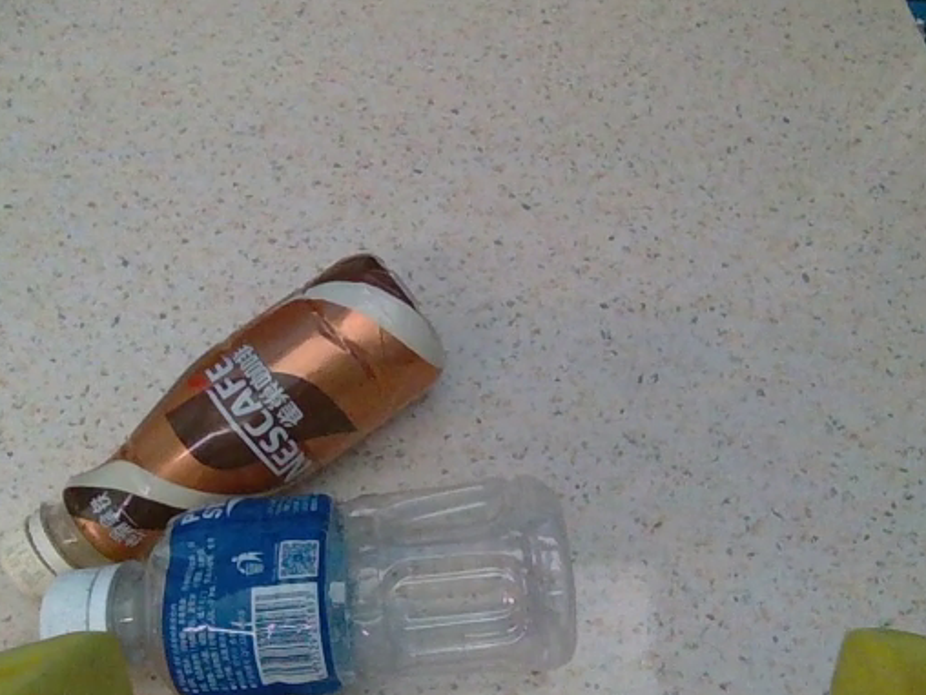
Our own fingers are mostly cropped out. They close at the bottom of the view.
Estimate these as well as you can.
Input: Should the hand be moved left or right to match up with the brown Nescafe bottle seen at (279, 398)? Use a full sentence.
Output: Relative to the gripper, the brown Nescafe bottle seen at (279, 398) is on the left.
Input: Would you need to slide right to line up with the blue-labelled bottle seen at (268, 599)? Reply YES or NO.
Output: NO.
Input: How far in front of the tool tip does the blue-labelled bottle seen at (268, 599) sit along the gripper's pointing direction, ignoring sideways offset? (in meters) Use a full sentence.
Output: Looking down the gripper's axis, the fingertips are behind the blue-labelled bottle seen at (268, 599) by 0.086 meters.
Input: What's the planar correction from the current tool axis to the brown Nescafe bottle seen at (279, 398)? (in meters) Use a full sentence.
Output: In the gripper frame, pointing the fingers straight at the brown Nescafe bottle seen at (279, 398) calls for a shift of 0.064 meters left and 0.032 meters down.
